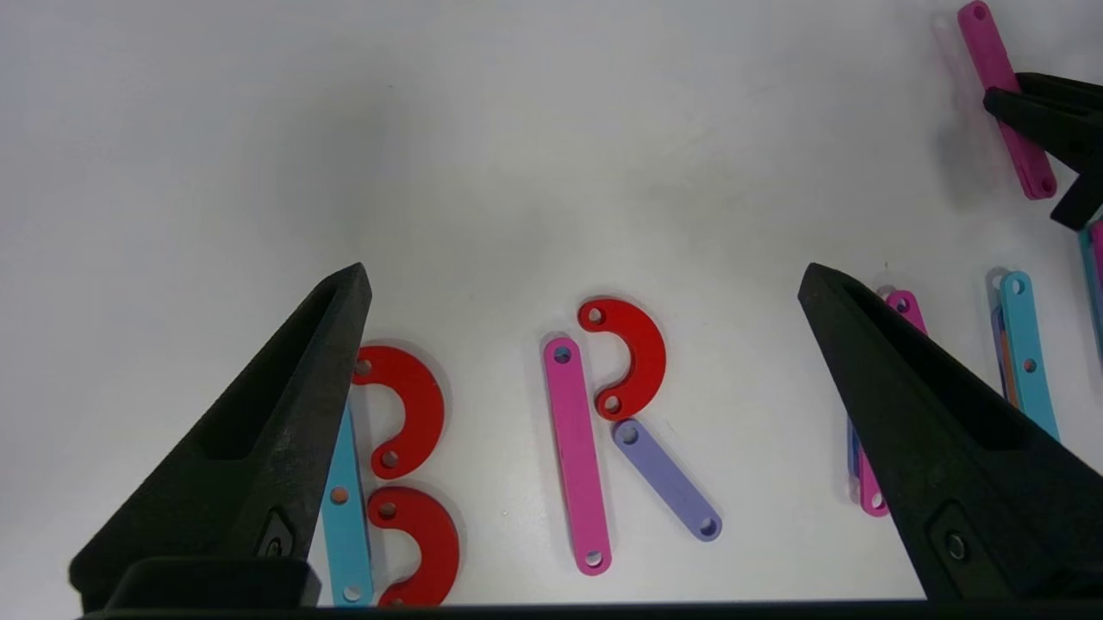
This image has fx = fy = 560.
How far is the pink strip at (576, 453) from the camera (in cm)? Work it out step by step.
Real span ~ 13.3 cm
Edges: (559, 337), (594, 574)
Span in the image = sqrt((594 - 559)**2 + (574 - 337)**2) = 240 px
Depth = focal length * real span / span in the image = 560 * 13.3 / 240 = 31.0 cm
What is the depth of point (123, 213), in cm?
28.6
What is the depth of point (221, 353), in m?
0.289
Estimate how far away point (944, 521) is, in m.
0.081
